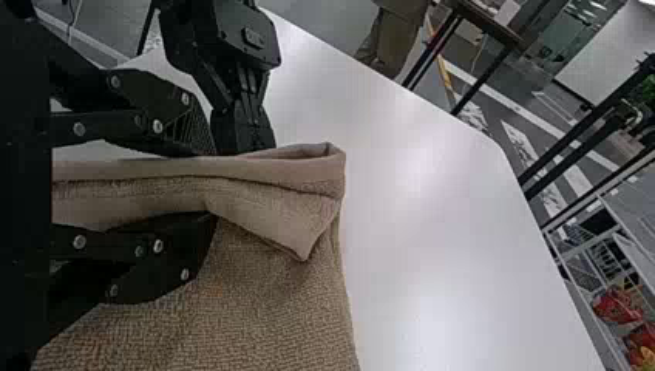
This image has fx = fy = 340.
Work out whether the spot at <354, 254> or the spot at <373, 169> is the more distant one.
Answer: the spot at <373, 169>
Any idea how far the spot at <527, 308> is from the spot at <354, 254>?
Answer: 0.217 metres
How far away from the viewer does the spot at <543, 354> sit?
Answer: 0.328 metres
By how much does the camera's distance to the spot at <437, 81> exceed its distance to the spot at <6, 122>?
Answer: 4.031 metres
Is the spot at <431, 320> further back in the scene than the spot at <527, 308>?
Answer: no
